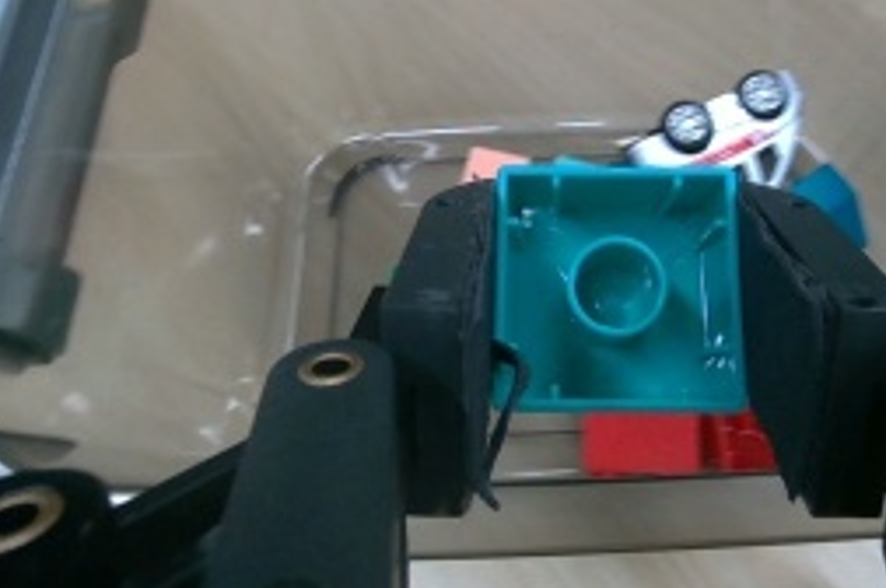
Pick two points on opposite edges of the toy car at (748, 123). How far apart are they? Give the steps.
Physical size: about 4.5 cm
Edges: (666, 110), (801, 132)
Apparent size = sqrt((801 - 666)^2 + (132 - 110)^2) = 137 px
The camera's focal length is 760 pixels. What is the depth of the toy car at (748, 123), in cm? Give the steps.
Distance from the camera = focal length * physical size / apparent size = 760 * 4.5 / 137 = 25.0 cm
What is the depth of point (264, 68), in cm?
25.3
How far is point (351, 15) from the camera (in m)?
0.245
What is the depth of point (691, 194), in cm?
10.4
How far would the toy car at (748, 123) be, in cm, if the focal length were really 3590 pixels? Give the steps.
Distance from the camera = focal length * physical size / apparent size = 3590 * 4.5 / 137 = 117.9 cm
